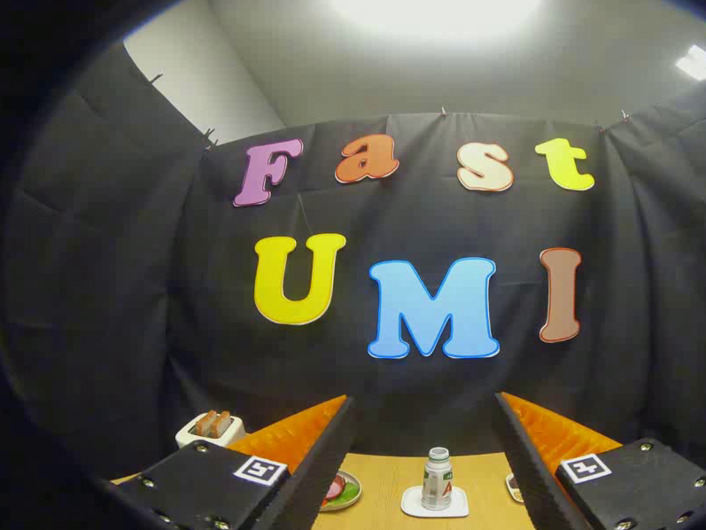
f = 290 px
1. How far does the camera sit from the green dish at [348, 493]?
0.428 metres
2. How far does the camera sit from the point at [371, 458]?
0.622 metres
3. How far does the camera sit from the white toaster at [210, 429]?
0.466 metres
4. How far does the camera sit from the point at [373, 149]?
0.930 metres
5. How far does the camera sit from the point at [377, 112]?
1.716 metres
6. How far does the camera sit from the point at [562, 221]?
0.674 metres
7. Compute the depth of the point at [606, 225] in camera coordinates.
0.618 metres
